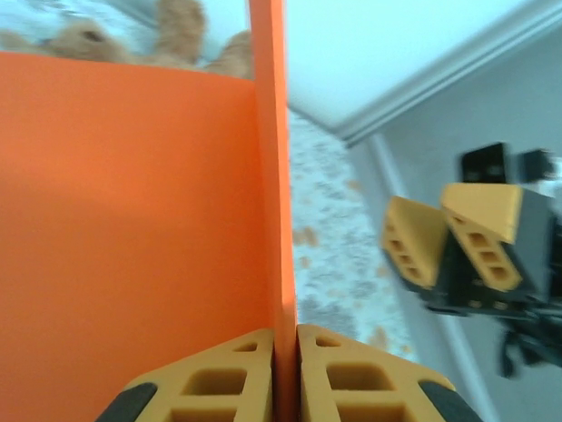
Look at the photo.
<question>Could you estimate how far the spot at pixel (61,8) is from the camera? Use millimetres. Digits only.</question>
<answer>376</answer>
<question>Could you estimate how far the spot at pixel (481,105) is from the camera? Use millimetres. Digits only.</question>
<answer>736</answer>
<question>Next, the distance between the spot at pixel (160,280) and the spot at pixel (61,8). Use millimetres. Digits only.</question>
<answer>403</answer>
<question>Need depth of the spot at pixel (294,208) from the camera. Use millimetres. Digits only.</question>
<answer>570</answer>
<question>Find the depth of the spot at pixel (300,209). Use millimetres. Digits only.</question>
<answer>584</answer>
